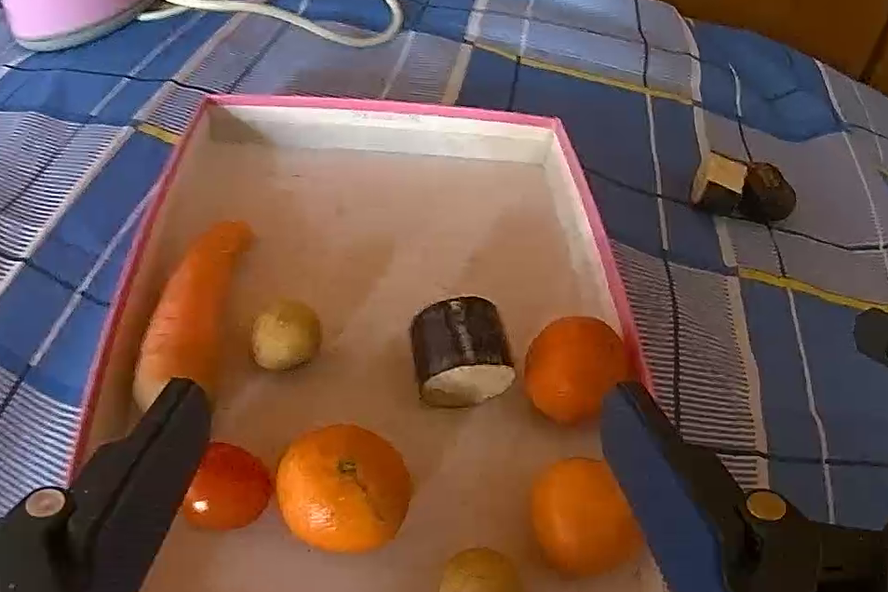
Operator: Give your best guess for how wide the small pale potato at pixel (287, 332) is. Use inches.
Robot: 1.0 inches
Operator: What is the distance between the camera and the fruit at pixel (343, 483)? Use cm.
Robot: 14.7 centimeters
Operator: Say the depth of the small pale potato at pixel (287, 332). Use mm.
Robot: 194 millimeters
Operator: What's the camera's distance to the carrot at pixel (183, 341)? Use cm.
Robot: 17.9 centimeters
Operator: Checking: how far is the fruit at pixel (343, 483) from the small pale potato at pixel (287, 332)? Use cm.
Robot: 6.3 centimeters
